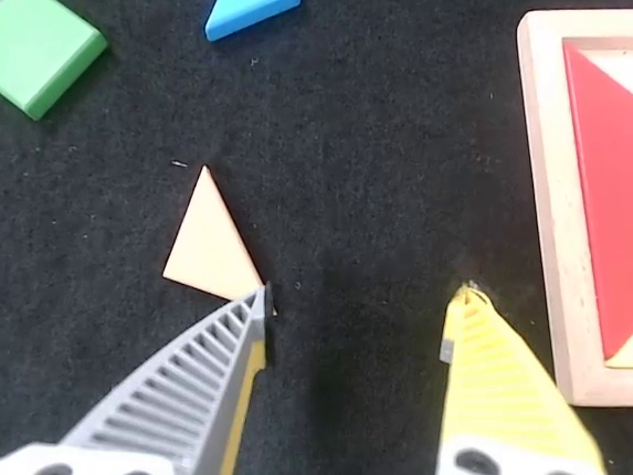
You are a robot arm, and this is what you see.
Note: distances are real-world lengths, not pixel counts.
The segment joining pixel (23, 336) and pixel (373, 246) has a length of 10.7 cm.
In the real scene, pixel (56, 473) and pixel (626, 320) are separated by 14.2 cm, point to point.
The estimated depth of pixel (443, 99) from the camera is 16.2 cm.
The distance between the lens and pixel (23, 336) is 14.6 cm.
